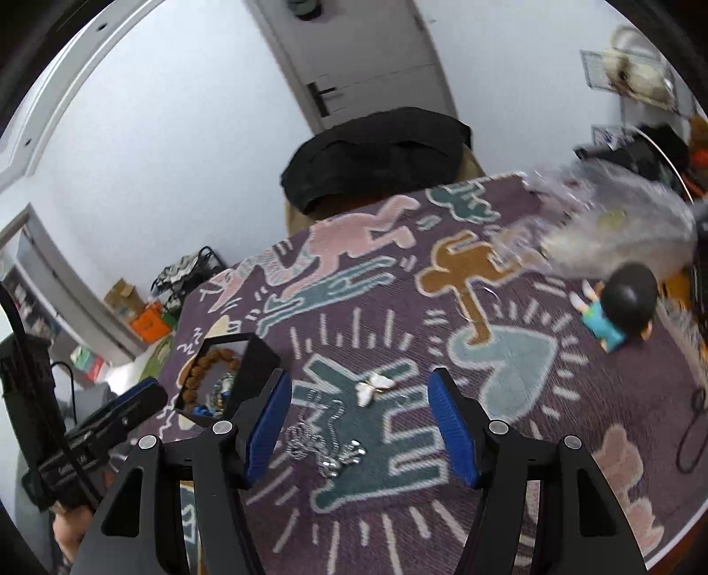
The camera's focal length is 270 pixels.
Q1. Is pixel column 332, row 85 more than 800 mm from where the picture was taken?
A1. Yep.

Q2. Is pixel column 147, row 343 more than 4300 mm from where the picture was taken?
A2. Nope.

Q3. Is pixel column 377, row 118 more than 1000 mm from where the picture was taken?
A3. Nope.

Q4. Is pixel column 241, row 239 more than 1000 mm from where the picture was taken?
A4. Yep.

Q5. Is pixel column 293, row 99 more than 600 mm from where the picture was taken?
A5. Yep.

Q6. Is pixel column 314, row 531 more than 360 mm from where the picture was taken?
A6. Nope.

